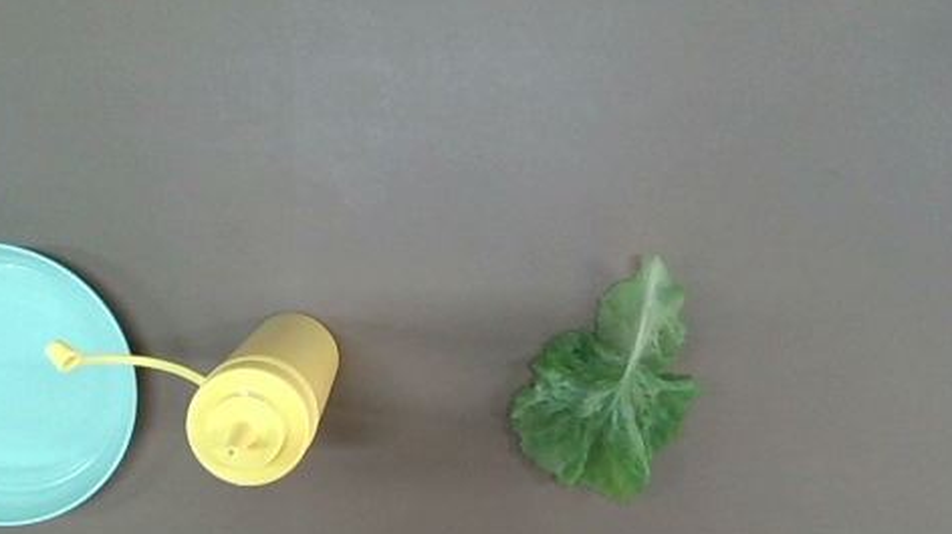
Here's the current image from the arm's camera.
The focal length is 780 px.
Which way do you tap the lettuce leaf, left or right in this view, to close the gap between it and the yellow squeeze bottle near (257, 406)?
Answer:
left
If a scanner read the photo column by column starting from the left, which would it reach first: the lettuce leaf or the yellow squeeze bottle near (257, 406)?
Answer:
the yellow squeeze bottle
